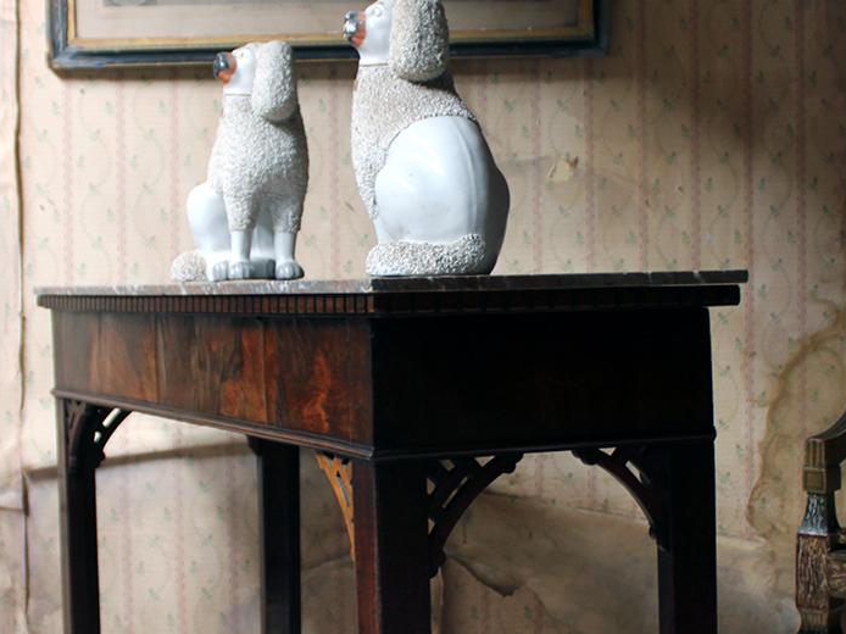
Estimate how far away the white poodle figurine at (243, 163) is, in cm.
212.7
